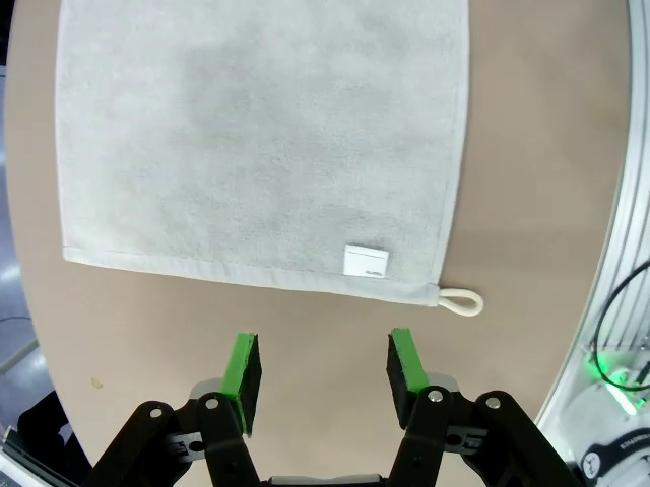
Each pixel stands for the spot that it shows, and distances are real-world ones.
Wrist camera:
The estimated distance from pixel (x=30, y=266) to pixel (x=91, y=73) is 23.7 centimeters.
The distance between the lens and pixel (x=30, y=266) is 33.4 centimeters.
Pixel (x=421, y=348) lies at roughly 29.0 centimeters from the camera.
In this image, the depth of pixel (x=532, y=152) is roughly 22.8 centimeters.
